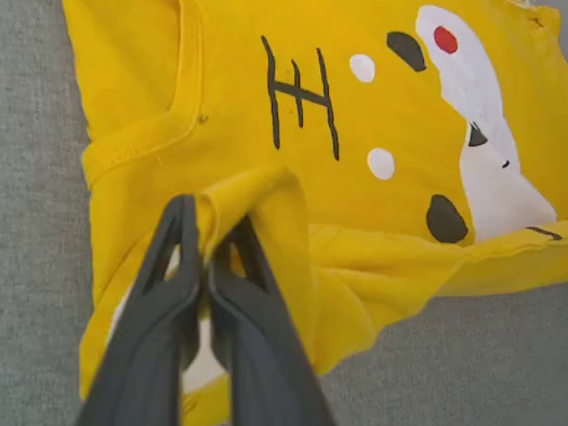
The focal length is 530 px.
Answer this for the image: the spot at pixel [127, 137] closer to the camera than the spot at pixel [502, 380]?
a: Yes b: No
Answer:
a
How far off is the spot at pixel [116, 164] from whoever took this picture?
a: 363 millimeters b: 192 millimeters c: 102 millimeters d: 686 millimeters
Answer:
b
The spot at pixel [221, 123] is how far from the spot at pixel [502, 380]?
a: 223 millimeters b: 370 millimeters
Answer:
a
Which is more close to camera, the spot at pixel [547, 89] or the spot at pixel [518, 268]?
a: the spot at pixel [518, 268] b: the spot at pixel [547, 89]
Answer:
a
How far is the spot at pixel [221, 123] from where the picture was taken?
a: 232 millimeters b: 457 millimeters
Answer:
a
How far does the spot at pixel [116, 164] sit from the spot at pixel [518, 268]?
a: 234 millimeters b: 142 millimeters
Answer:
a
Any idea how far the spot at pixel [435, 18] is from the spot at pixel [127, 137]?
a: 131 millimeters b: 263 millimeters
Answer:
b
